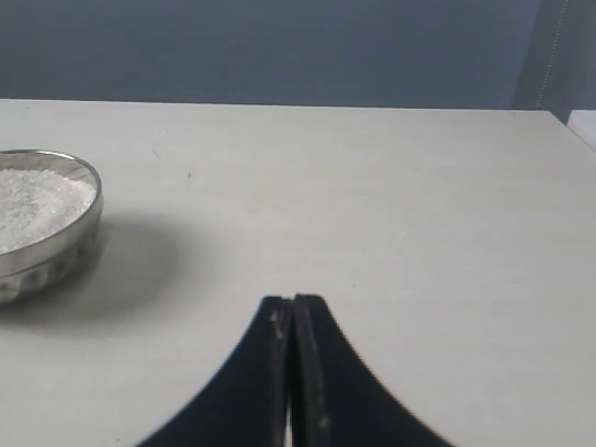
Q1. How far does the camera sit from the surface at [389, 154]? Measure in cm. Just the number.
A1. 58

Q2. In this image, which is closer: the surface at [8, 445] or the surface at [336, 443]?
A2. surface at [336, 443]

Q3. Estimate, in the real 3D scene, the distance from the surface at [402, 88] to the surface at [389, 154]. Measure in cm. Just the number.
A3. 42

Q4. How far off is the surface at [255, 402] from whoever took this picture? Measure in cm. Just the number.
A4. 8

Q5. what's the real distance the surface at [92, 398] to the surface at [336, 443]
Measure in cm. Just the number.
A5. 29

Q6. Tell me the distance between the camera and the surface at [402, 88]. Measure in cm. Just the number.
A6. 96

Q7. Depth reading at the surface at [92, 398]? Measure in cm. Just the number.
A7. 32

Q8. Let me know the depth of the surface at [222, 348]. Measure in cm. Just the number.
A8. 35

